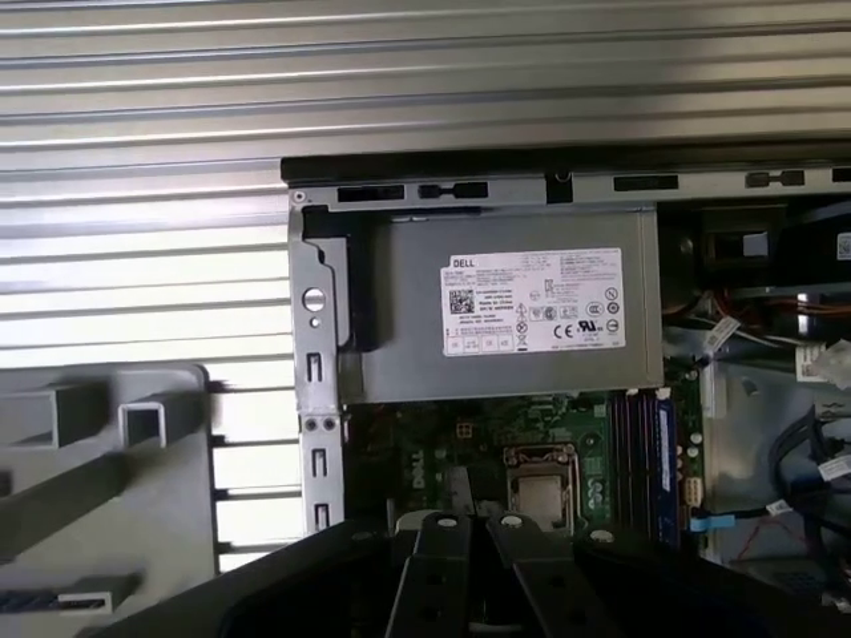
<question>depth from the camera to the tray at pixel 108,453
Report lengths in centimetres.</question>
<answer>37.1 centimetres</answer>
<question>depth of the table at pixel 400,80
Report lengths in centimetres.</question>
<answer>37.4 centimetres</answer>
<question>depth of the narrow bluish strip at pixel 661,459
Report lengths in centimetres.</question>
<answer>35.3 centimetres</answer>
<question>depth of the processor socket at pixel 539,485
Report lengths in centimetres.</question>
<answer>36.6 centimetres</answer>
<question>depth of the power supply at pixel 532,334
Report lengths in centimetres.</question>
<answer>22.4 centimetres</answer>
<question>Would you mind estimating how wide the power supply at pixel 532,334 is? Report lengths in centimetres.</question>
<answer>7.8 centimetres</answer>
